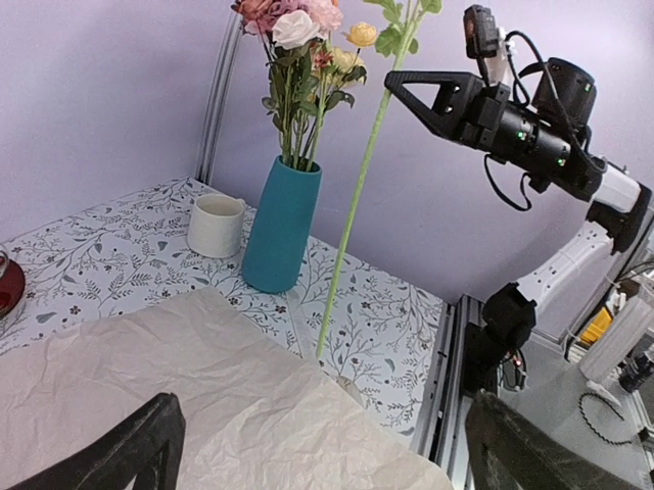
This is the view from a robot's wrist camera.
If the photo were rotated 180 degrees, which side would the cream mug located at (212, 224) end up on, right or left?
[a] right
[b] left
[a]
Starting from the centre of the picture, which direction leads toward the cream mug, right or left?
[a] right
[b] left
[b]
